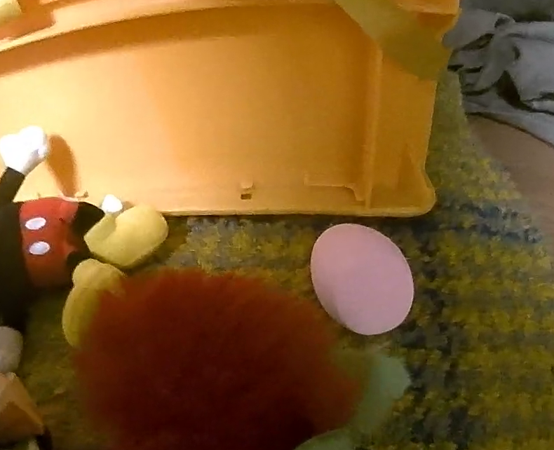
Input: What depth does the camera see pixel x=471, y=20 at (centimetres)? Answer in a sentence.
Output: The distance from the camera to pixel x=471, y=20 is 35.9 centimetres.
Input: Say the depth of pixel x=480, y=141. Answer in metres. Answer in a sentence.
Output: Pixel x=480, y=141 sits 0.307 metres from the camera.
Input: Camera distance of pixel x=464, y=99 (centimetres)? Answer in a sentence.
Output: From the viewpoint of this photo, pixel x=464, y=99 is 38.2 centimetres away.
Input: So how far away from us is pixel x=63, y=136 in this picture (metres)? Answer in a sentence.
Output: Pixel x=63, y=136 lies at roughly 0.199 metres from the camera.
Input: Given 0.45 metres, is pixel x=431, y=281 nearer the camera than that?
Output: yep
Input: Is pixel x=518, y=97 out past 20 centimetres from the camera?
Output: yep
